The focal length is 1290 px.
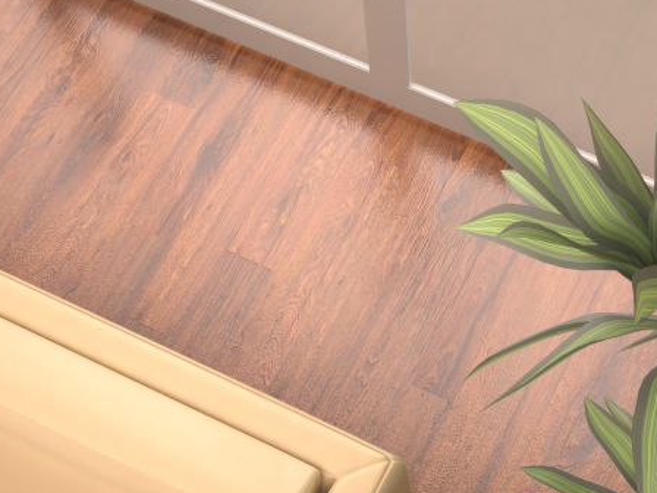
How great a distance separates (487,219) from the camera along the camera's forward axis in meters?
1.48

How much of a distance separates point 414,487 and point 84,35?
1.42 metres

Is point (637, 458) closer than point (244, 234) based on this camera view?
Yes

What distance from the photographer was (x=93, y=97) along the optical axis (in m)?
3.20

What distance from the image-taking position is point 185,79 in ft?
10.5

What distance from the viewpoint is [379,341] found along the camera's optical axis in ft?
9.31

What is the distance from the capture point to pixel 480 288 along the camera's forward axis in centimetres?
288

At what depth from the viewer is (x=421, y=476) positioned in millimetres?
2684

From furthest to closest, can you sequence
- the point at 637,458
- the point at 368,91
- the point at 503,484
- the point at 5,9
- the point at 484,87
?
1. the point at 5,9
2. the point at 368,91
3. the point at 484,87
4. the point at 503,484
5. the point at 637,458

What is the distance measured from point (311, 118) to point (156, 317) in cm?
62

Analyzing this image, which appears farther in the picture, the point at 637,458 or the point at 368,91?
the point at 368,91

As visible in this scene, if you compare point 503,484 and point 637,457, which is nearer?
point 637,457

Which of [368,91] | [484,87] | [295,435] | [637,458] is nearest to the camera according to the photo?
[637,458]

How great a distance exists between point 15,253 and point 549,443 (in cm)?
128

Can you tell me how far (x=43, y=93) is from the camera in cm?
322

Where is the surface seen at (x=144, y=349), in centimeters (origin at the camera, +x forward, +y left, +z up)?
(199, 28, -16)

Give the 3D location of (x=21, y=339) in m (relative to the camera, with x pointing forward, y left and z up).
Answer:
(1.99, 0.46, -0.14)

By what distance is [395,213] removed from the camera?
299 cm

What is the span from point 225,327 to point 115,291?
0.89 ft

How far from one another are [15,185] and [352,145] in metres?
0.79

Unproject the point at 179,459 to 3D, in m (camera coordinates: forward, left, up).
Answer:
(1.87, 0.21, -0.31)

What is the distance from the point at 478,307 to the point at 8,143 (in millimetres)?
1195

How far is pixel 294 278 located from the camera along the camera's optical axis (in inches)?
115
